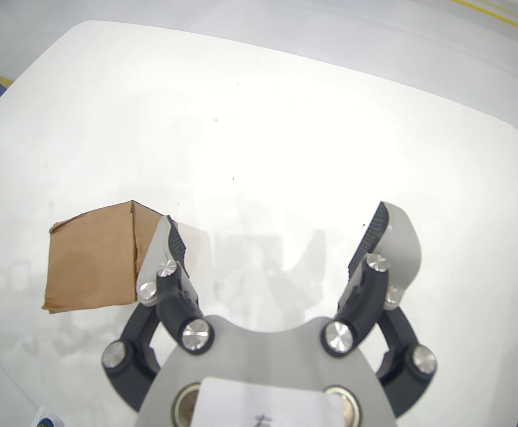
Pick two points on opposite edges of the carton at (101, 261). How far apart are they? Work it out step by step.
True size ≈ 8.0 cm
Edges: (97, 307), (107, 206)
Size in pixels = √((107 − 97)² + (307 − 206)²) = 101 px
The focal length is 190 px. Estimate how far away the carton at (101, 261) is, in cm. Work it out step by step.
Depth = focal length × true size / size in pixels = 190 × 8.0 / 101 = 15.0 cm
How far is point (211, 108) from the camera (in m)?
0.301
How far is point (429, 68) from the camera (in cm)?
120.8
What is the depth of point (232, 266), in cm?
21.9
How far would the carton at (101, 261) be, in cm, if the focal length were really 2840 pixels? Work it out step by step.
Depth = focal length × true size / size in pixels = 2840 × 8.0 / 101 = 225.0 cm
